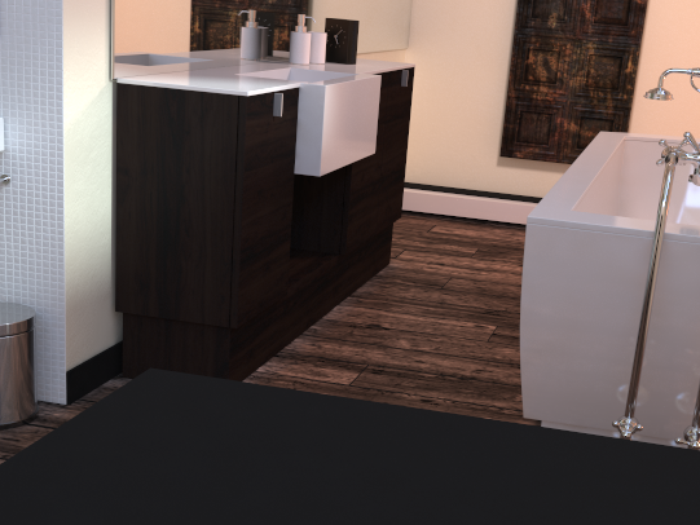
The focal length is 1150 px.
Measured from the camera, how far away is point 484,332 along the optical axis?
400 centimetres

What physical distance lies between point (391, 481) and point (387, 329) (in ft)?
10.2

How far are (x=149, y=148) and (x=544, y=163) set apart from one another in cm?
332

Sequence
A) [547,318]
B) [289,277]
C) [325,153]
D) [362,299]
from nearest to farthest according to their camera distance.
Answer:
[547,318], [325,153], [289,277], [362,299]

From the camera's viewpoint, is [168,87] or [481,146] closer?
[168,87]

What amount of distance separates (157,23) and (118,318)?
837 mm

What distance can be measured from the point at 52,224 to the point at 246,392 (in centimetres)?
206

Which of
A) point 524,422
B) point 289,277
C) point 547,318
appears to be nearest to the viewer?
point 547,318

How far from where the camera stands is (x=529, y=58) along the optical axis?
5.89 meters

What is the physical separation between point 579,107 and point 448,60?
29.1 inches

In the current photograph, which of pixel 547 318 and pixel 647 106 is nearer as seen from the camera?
pixel 547 318

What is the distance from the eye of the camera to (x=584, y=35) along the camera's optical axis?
19.0 ft

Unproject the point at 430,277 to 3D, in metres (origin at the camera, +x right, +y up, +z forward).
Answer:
(0.33, -0.06, 4.75)

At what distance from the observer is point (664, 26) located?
225 inches

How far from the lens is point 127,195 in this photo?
10.4 ft

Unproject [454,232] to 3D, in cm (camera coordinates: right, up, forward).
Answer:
(52, 15, 570)

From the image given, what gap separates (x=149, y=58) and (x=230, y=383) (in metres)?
2.35

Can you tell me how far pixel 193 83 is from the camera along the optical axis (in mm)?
3123

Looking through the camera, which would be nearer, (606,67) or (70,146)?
(70,146)

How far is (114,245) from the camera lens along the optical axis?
3.25m

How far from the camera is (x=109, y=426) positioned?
95 centimetres

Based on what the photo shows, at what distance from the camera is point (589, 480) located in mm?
888

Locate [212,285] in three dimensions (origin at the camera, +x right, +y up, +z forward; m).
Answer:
(-0.37, -0.06, 3.17)
